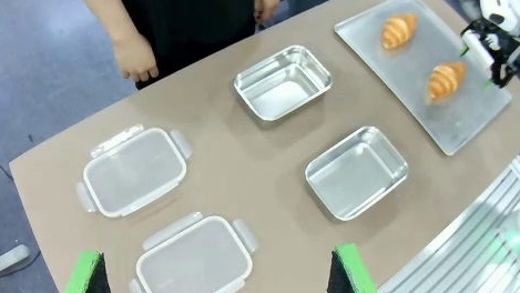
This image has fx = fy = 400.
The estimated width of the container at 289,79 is 12.4 centimetres.
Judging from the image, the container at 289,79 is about 18.0 centimetres long.
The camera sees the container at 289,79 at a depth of 86.6 centimetres.
